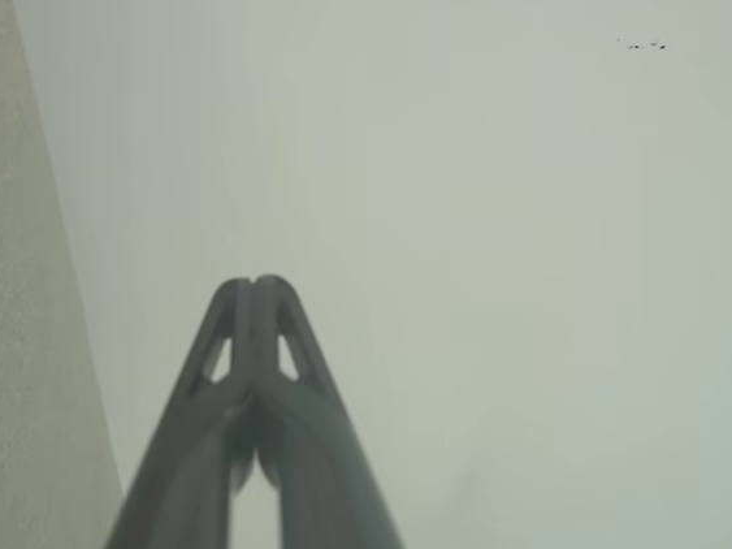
Of the point at (24,264) and the point at (648,139), the camera is closer to the point at (24,264).
From the camera's viewpoint, the farther of the point at (44,419) and the point at (659,211) is the point at (659,211).
Seen from the camera, the point at (629,135) lies at a depth of 524 mm.
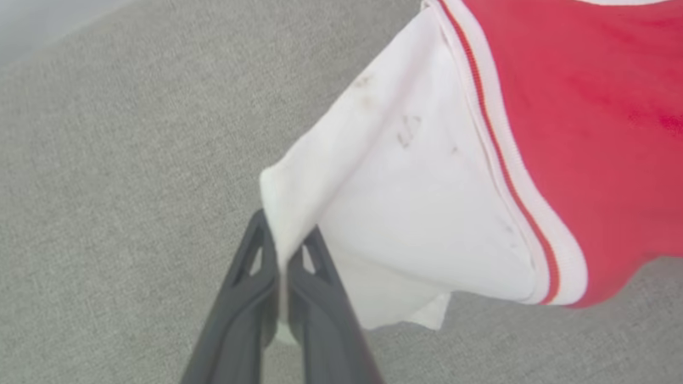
Of the point at (585,175) and the point at (69,43), the camera is closer to the point at (585,175).
From the camera's viewpoint, the farther of the point at (61,8) and the point at (140,269) is the point at (61,8).
Seen from the camera, the point at (162,251) lies at a depth of 237 mm.
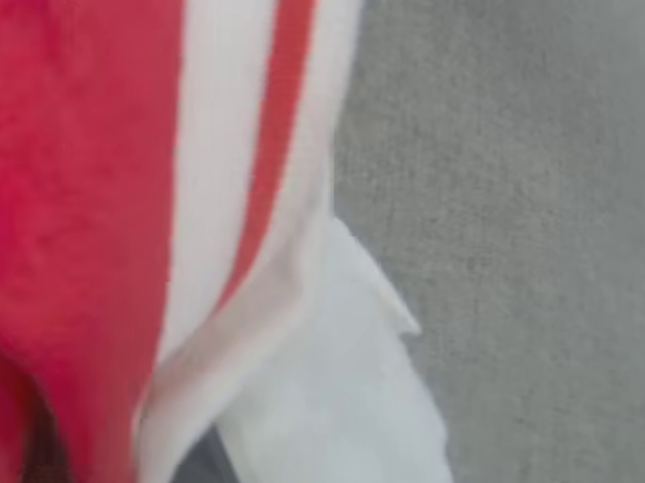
From the camera's viewpoint, the farther of the point at (363,71) and the point at (592,146) is the point at (592,146).
Seen from the camera, the point at (483,379) lies at a depth of 151 mm.
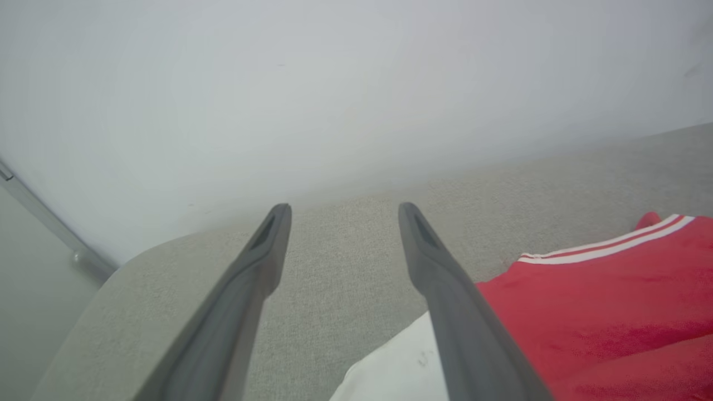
From the camera's viewpoint, the farther of the point at (252,179) and the point at (304,379) is the point at (252,179).
Seen from the camera, the point at (165,246) lies at a depth of 391 mm.
